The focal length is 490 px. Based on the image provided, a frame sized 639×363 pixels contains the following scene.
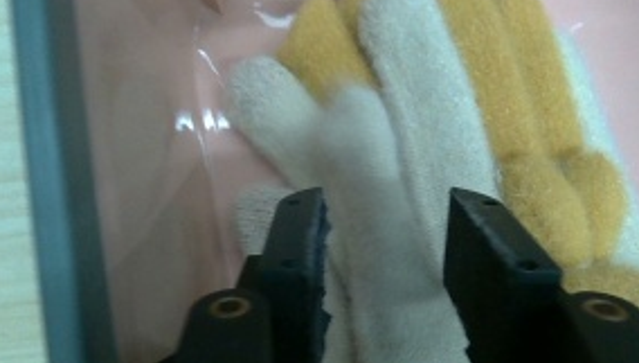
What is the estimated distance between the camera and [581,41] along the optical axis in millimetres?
170

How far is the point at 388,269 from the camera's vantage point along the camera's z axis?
0.112 meters

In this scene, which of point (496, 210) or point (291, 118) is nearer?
point (496, 210)

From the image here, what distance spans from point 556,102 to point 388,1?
2.29 inches

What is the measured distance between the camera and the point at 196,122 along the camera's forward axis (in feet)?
0.508

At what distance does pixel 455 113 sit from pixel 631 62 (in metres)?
0.086

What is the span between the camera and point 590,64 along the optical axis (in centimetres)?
16.9

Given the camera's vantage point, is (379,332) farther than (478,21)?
No

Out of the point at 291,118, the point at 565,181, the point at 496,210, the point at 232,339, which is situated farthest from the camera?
the point at 291,118

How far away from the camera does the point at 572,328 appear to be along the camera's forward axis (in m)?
0.062

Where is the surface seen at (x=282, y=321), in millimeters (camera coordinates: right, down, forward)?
(-6, 21, 75)

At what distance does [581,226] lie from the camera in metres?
0.109

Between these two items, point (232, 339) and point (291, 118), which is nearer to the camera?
point (232, 339)

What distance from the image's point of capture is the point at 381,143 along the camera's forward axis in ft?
0.453

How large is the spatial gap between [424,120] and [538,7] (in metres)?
0.056

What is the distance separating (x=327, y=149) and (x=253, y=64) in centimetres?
4.0

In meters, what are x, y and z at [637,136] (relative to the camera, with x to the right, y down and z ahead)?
(0.112, -0.016, 0.165)

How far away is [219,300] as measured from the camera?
0.232ft

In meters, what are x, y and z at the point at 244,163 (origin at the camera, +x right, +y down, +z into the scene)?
(-0.024, -0.006, 0.158)

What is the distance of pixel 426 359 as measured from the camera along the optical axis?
99mm

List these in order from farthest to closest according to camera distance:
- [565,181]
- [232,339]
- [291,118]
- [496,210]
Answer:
[291,118]
[565,181]
[496,210]
[232,339]

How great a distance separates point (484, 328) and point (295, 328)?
1.22 inches
